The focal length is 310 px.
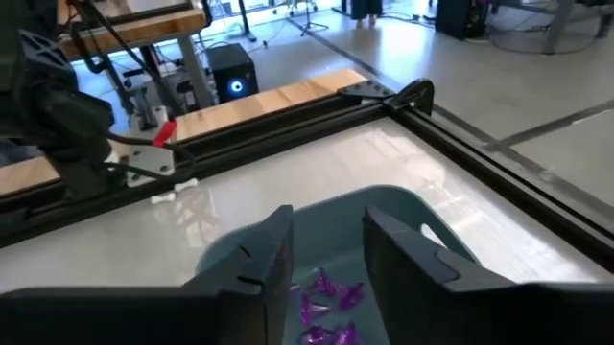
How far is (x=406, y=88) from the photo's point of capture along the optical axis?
404mm

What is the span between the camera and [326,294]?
8.81 inches

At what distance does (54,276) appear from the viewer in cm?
27.6

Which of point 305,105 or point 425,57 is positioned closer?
point 305,105

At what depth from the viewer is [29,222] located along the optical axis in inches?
12.41

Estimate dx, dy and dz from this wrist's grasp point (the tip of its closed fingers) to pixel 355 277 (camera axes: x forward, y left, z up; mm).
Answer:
(122, -27, -61)

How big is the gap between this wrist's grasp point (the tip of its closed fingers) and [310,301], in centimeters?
13.6

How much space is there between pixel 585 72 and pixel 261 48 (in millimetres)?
2809

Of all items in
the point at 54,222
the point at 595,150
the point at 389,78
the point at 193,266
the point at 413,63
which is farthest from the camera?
the point at 413,63

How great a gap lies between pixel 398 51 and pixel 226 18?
2.25 metres

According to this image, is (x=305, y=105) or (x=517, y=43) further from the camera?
(x=517, y=43)

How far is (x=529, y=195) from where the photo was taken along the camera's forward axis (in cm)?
26.3

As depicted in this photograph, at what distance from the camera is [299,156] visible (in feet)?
1.22

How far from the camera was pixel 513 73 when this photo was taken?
2.31 m

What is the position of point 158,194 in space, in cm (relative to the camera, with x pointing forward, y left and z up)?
(34.4, 16.2, -2.7)

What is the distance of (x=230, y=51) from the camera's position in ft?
6.35

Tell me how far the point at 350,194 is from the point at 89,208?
0.28 m

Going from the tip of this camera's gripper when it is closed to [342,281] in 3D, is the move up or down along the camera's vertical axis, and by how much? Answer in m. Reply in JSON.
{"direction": "down", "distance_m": 0.064}

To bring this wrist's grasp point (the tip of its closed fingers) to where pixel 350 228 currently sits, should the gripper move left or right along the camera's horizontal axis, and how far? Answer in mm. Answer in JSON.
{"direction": "right", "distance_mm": 23}

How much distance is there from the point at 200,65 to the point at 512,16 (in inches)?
120.93

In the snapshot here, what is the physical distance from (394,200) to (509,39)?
10.879 feet

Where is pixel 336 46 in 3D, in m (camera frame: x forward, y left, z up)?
(3.148, -0.314, 1.250)

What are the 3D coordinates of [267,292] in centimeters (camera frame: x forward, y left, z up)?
(6.2, 0.8, -2.4)

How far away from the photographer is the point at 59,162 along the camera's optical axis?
0.977 ft

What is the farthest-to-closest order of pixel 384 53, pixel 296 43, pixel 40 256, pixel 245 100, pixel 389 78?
pixel 296 43
pixel 384 53
pixel 389 78
pixel 245 100
pixel 40 256

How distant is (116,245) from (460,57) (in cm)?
297.3
